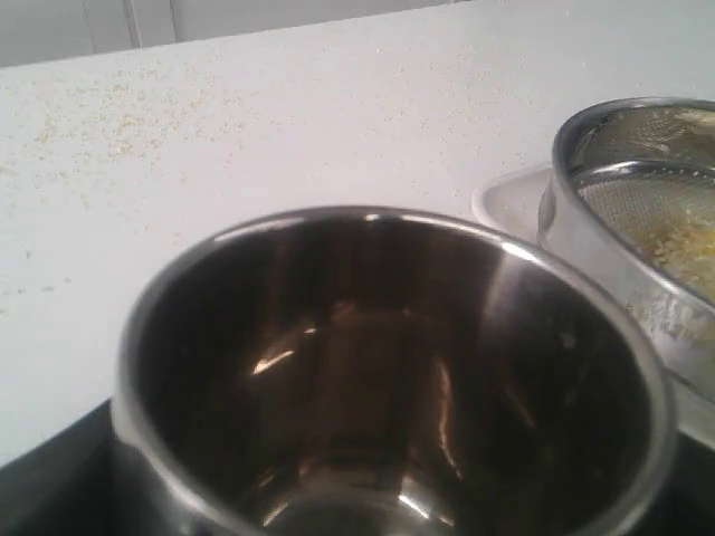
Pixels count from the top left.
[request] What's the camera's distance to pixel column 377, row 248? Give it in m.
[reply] 0.115
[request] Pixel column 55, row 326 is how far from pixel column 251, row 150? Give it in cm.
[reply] 15.6
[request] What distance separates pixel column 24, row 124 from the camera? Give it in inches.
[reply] 13.7
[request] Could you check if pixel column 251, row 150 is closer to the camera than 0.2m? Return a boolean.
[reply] False
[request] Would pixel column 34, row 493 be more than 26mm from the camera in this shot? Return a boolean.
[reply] True
